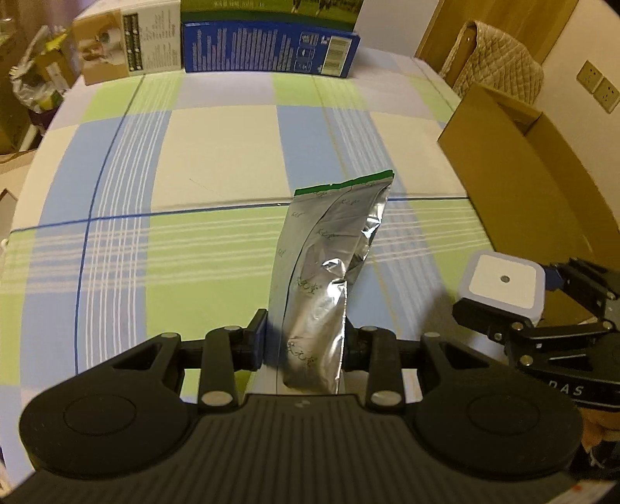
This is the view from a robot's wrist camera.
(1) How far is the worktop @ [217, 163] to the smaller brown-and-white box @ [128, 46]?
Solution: 0.285 meters.
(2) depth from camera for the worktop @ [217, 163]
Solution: 0.310 meters.
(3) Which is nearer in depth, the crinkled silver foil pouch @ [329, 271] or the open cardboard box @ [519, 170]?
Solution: The crinkled silver foil pouch.
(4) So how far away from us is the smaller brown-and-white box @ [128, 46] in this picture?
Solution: 0.314 meters.
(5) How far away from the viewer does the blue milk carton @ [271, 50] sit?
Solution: 0.387 meters.
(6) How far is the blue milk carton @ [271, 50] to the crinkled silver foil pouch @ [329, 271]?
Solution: 0.418 meters.
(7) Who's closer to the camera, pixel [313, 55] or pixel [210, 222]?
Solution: Pixel [210, 222].
